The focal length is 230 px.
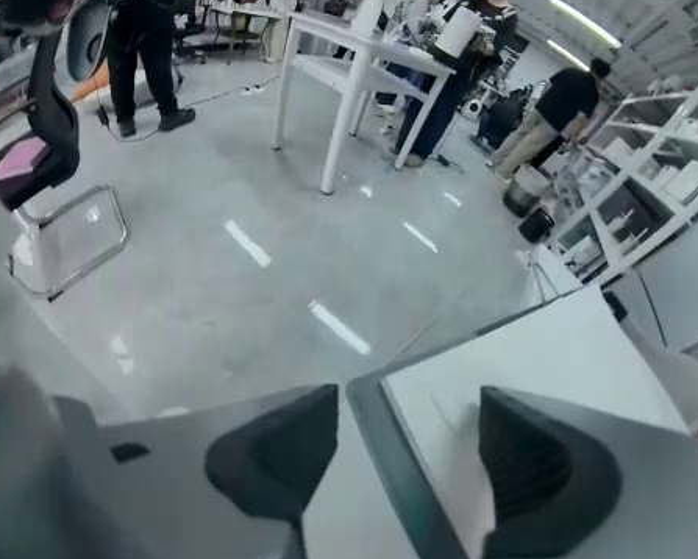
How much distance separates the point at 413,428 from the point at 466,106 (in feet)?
17.102

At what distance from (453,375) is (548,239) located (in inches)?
90.04

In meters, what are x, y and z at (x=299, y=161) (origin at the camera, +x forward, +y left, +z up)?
(1.395, 0.331, 0.718)

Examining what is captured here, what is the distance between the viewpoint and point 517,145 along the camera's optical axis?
198.4 centimetres

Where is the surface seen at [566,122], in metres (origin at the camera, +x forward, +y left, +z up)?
(1.430, -2.073, 1.606)

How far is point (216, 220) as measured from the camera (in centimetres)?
103.2

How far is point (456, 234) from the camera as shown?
4.623 feet

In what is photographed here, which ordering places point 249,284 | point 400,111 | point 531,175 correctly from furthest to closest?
1. point 400,111
2. point 531,175
3. point 249,284

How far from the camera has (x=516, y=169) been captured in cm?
214.3

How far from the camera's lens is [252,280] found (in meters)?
0.929

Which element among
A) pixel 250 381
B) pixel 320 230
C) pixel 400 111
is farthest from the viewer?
pixel 400 111

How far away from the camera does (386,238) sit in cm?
122.6

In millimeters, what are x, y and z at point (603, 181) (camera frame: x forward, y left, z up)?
(1186, -2129, 852)

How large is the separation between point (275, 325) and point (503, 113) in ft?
11.862

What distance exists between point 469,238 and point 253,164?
1.424 m

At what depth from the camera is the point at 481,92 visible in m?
3.576

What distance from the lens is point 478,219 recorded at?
1605mm

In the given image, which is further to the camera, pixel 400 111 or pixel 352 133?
pixel 400 111

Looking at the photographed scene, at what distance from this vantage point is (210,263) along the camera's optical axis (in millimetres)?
922

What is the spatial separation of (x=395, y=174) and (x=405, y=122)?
1.381ft

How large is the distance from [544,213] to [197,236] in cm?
241.6

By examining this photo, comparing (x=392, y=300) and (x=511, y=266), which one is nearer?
(x=392, y=300)

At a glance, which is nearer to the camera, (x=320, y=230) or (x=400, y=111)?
(x=320, y=230)
